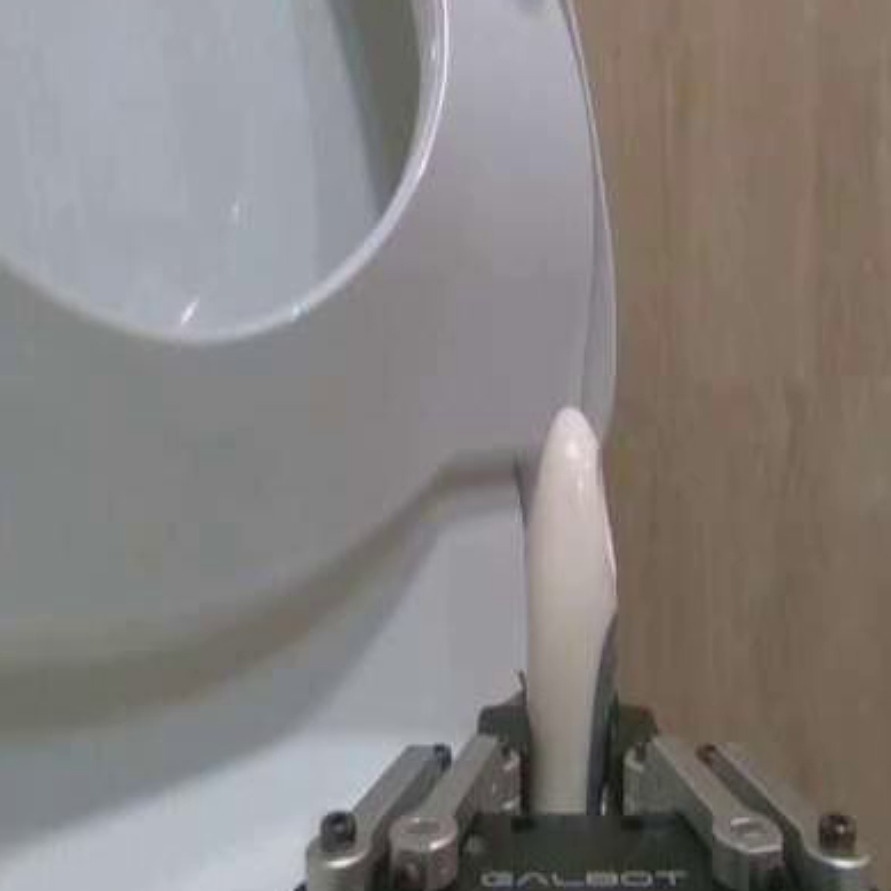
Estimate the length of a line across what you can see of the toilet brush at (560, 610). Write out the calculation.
Physical size ≈ 2.2 cm
Edges: (528, 611), (618, 609)
Size in pixels = √((618 - 528)² + (611 - 609)²) = 90 px
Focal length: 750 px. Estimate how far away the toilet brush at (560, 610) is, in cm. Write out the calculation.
Distance = focal length · physical size / size in pixels = 750 · 2.2 / 90 = 18.3 cm
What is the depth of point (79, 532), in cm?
17.2
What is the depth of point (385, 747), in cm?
25.7
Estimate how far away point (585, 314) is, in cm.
30.8
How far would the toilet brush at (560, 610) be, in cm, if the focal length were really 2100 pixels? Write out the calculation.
Distance = focal length · physical size / size in pixels = 2100 · 2.2 / 90 = 51.3 cm
